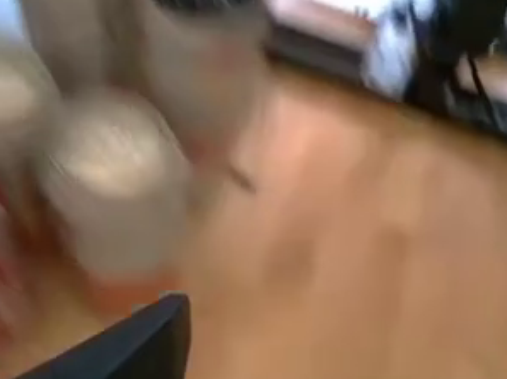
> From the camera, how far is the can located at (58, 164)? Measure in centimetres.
That's 24.4 cm.
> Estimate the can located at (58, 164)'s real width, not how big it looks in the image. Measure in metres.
That'd be about 0.063 m.
